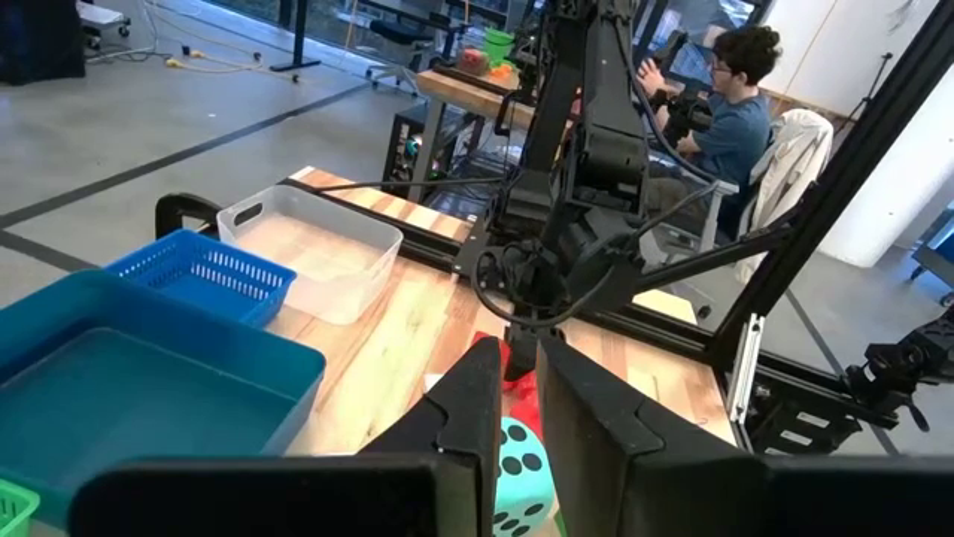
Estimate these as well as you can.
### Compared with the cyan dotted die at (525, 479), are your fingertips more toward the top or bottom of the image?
Top

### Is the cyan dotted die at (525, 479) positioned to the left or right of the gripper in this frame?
Right

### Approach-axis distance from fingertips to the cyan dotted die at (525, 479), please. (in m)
0.203 m

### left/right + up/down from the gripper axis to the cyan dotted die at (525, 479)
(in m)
0.025 m right, 0.226 m down

